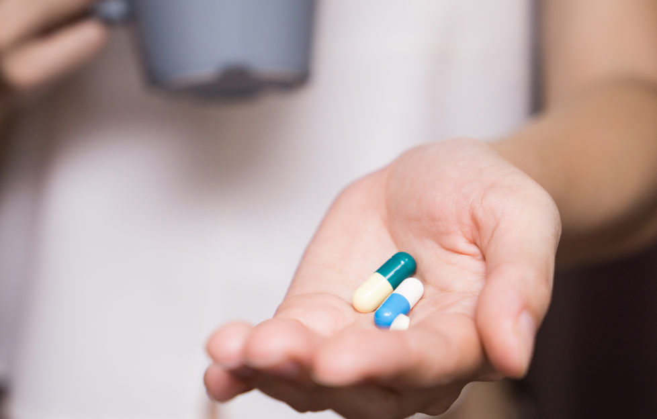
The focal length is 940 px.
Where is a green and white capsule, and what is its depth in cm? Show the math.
Position in the image: (383, 282)
Endpoints: (355, 308), (411, 256)
Span in pixels = √((411 − 355)² + (308 − 256)²) = 76 px
Physical span ≈ 2.0 cm
Distance from the camera = focal length × physical span / span in pixels = 940 × 2.0 / 76 = 24.7 cm
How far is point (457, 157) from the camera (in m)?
0.24
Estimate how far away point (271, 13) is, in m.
0.28
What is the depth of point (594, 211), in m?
0.30
